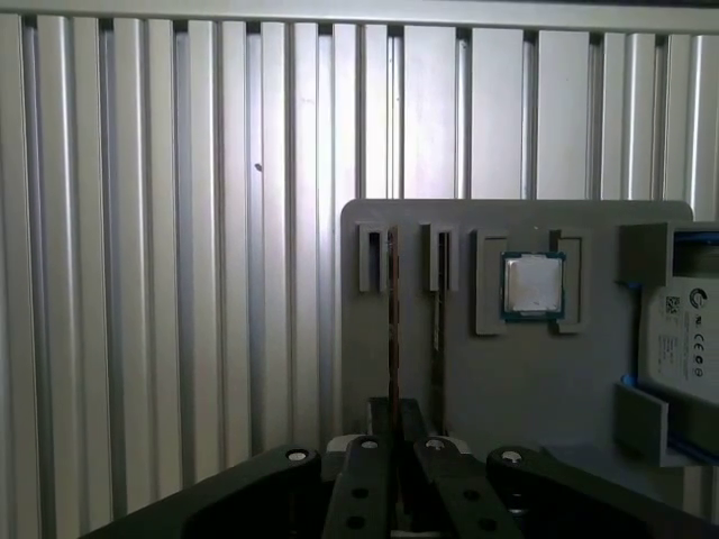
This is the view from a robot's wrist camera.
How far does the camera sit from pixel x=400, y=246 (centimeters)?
24.4 cm
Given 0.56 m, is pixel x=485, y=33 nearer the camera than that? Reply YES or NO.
YES
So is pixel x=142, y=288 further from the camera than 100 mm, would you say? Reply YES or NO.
YES
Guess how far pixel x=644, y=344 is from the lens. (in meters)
0.247 m
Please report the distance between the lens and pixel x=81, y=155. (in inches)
9.5 in
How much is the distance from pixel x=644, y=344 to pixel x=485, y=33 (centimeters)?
19.7 cm
